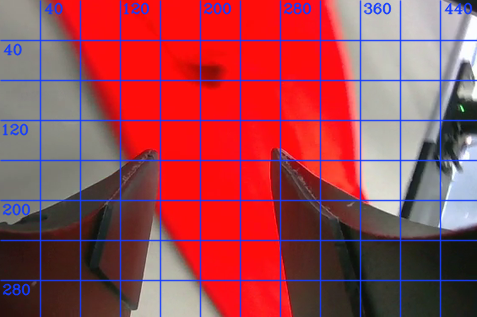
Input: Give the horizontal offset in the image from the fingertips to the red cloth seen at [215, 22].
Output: 0.001 meters right.
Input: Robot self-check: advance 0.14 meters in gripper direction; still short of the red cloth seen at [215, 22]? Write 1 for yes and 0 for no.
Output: 0
